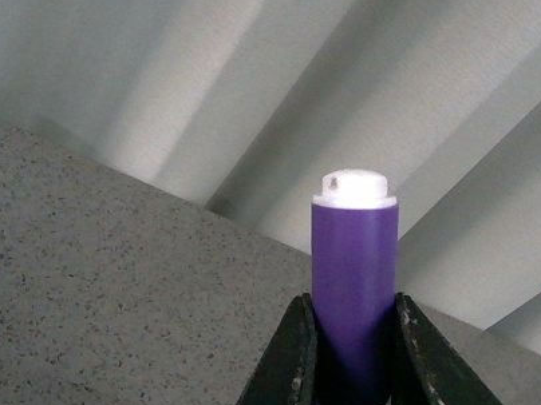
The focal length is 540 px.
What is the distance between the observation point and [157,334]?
29.6 cm

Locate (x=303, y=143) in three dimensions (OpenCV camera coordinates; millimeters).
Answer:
(26, -46, 416)

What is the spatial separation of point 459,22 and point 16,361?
31.3 centimetres

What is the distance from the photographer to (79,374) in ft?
0.83

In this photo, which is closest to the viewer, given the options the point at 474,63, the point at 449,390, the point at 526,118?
the point at 449,390

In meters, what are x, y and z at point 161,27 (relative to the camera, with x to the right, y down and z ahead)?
(-0.071, -0.114, 0.351)

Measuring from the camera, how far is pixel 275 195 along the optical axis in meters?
0.44

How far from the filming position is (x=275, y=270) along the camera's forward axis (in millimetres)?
400

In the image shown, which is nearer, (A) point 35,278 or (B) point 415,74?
(A) point 35,278

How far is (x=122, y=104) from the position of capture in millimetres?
384

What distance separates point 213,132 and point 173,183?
0.170 feet

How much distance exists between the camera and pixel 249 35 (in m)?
0.32

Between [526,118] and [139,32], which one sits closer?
[139,32]

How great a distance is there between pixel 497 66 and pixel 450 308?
0.857 feet

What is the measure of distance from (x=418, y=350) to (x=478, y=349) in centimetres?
47.0

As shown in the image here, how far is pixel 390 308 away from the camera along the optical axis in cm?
9.1

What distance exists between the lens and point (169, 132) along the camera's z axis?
0.36m

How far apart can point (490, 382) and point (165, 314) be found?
0.32m

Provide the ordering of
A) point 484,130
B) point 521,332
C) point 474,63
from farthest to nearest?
point 521,332 → point 484,130 → point 474,63

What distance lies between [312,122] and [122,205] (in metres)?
0.15

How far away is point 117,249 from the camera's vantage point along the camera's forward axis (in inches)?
12.76

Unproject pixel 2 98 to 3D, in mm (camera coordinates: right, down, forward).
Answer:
(-179, -70, 365)

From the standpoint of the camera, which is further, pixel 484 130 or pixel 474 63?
pixel 484 130
